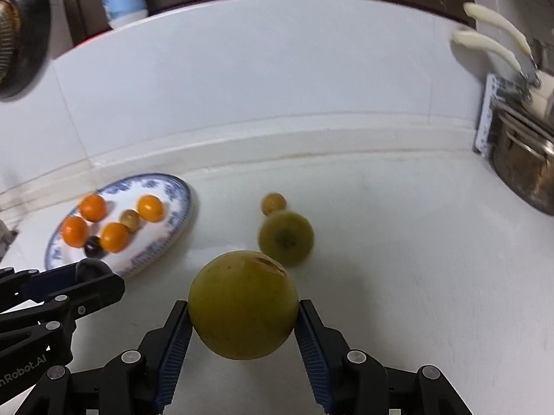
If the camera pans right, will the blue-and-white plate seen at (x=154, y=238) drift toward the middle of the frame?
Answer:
no
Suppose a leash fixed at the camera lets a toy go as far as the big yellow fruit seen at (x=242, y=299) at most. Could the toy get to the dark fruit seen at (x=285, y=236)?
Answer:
no
